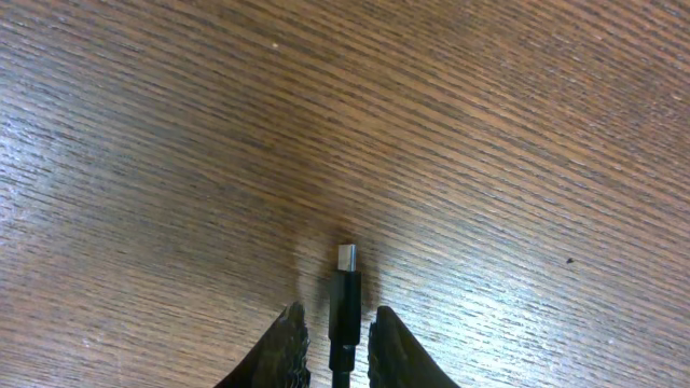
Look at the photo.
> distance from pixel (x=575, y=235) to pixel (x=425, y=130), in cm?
5.4 centimetres or so.
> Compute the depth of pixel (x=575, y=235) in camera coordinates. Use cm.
That's 10.0 centimetres.
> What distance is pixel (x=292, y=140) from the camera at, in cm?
The camera is 9.0 centimetres from pixel (x=292, y=140).
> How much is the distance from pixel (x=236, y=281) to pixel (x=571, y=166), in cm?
The distance is about 9.8 centimetres.
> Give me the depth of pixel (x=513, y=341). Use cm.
Depth: 10.8 centimetres.
